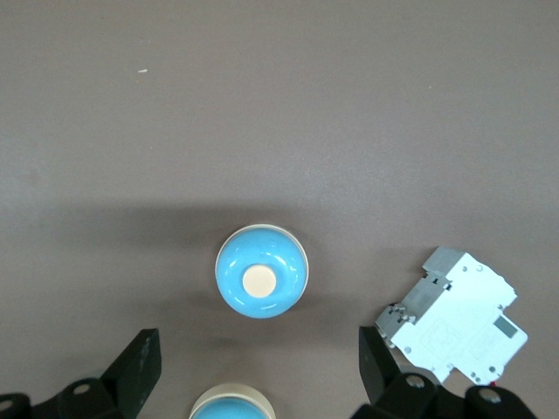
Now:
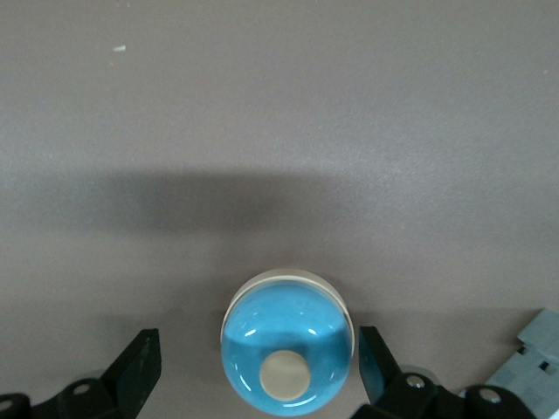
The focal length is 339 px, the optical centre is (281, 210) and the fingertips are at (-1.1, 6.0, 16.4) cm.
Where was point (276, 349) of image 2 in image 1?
[253, 264]
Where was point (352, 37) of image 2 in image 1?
[303, 64]
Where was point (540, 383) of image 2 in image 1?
[430, 291]
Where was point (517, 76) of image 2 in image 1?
[412, 89]
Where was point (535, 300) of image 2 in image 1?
[433, 241]
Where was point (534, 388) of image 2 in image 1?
[427, 294]
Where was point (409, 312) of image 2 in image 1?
[347, 253]
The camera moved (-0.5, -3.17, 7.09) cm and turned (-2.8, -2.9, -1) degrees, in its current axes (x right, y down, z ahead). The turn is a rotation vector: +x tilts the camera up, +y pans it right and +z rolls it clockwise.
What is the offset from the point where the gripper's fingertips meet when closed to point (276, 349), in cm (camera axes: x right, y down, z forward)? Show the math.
Match in image 1: (253, 264)
Lens distortion: small
Corrected for the turn = (253, 264) rotated by (2.8, 2.9, 1) degrees = (270, 247)
Parallax in y = 247 − 349 = -102 px
Pixels from centre = 247 − 210 = 37 px
Depth = (focal length × move down − pixels from centre × move ahead) ÷ parallax = (339 × (-3.17) − 37 × 7.09) ÷ (-102) = (-1074.63 − 262.33) ÷ (-102) = -1336.96 ÷ (-102) = 13.1 cm
Right of the camera = (x − centre x) × depth ÷ focal length = (276 − 281) × 13.1 ÷ 339 = -0.2 cm
Down from the camera = (y − centre y) × depth ÷ focal length = (349 − 210) × 13.1 ÷ 339 = 5.4 cm
Offset = (right, down, depth) − fingertips = (-0.2, 5.4, 13.1) − (-1.1, 6.0, 16.4) = (0.9, -0.6, -3.3) cm
Would closing now pinch that exact spot? maybe
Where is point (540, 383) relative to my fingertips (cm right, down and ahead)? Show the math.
Match in image 1: (430, 291)
Lens distortion: small
Corrected for the turn = (430, 291) rotated by (2.8, 2.9, 1) degrees = (448, 278)
Parallax in y = 278 − 383 = -105 px
Pixels from centre = 278 − 210 = 68 px
Depth = (focal length × move down − pixels from centre × move ahead) ÷ parallax = (339 × (-3.17) − 68 × 7.09) ÷ (-105) = (-1074.63 − 482.12) ÷ (-105) = -1556.75 ÷ (-105) = 14.8 cm
Right of the camera = (x − centre x) × depth ÷ focal length = (540 − 281) × 14.8 ÷ 339 = 11.3 cm
Down from the camera = (y − centre y) × depth ÷ focal length = (383 − 210) × 14.8 ÷ 339 = 7.6 cm
Offset = (right, down, depth) − fingertips = (11.3, 7.6, 14.8) − (-1.1, 6.0, 16.4) = (12.4, 1.6, -1.6) cm
Would closing now pinch that exact spot? no
